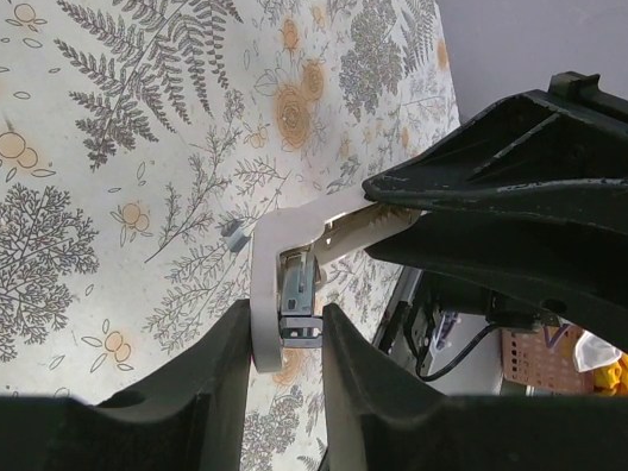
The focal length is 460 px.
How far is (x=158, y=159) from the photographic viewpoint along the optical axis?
0.233 metres

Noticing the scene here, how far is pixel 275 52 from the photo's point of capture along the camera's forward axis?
31.3 centimetres

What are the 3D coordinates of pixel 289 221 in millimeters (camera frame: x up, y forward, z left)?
(5, 174, 9)

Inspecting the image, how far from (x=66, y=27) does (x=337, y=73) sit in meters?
0.235

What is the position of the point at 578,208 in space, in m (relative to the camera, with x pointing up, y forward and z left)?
(0.009, 0.160, -0.090)

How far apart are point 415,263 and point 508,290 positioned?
39mm

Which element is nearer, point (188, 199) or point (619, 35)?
point (188, 199)

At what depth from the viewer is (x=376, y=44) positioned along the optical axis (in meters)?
0.446

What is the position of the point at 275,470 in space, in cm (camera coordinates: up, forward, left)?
(-16.8, 32.3, 2.8)

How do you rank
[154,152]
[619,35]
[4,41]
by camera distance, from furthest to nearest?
[619,35] → [154,152] → [4,41]

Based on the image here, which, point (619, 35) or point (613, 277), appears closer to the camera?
point (613, 277)

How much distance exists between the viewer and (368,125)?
0.436 metres

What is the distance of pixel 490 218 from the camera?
8.10 inches

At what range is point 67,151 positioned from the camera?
192 millimetres

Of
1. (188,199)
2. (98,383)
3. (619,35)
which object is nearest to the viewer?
(98,383)

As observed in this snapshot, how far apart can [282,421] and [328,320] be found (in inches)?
9.28

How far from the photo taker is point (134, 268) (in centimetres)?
22.2

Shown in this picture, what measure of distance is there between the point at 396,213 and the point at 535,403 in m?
0.166

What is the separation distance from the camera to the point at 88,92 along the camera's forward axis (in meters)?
0.200

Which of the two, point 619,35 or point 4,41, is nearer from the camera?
point 4,41

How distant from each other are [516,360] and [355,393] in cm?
102.7

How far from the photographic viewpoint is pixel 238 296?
0.942 ft

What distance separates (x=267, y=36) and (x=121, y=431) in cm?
30.2
